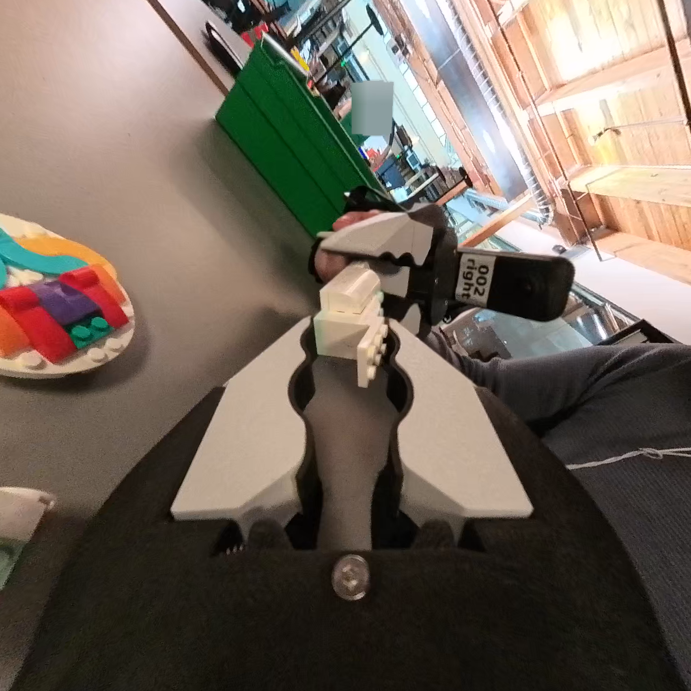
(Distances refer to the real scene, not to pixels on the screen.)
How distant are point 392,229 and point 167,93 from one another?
12.43 inches

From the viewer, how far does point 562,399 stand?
38.4 cm

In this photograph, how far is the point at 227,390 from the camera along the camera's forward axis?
0.09m

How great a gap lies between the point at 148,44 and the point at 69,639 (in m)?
0.51

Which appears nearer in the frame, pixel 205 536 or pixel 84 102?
pixel 205 536

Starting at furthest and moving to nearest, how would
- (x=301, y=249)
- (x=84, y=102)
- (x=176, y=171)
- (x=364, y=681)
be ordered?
(x=301, y=249), (x=176, y=171), (x=84, y=102), (x=364, y=681)

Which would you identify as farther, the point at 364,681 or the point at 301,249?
the point at 301,249

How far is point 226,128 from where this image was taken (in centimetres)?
40.8

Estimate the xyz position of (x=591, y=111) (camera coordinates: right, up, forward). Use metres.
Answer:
(3.222, 3.054, 4.283)

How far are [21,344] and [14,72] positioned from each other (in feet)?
0.59

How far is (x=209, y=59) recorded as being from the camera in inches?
20.41

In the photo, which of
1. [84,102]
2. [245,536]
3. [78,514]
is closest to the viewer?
[245,536]

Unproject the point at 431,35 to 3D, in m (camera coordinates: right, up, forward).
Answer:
(1.266, 4.546, 4.921)

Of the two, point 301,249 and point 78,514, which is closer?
point 78,514

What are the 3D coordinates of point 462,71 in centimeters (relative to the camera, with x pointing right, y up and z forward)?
(178.4, 415.6, 505.7)

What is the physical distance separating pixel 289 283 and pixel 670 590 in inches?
14.34

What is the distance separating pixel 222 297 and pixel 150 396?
94mm

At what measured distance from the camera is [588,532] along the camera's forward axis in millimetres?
58

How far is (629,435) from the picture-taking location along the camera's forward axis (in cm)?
29.9

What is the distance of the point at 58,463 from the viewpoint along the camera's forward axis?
0.10m

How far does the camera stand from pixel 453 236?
0.25m

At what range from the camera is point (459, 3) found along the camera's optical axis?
4.40m

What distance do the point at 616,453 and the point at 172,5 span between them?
0.83 m
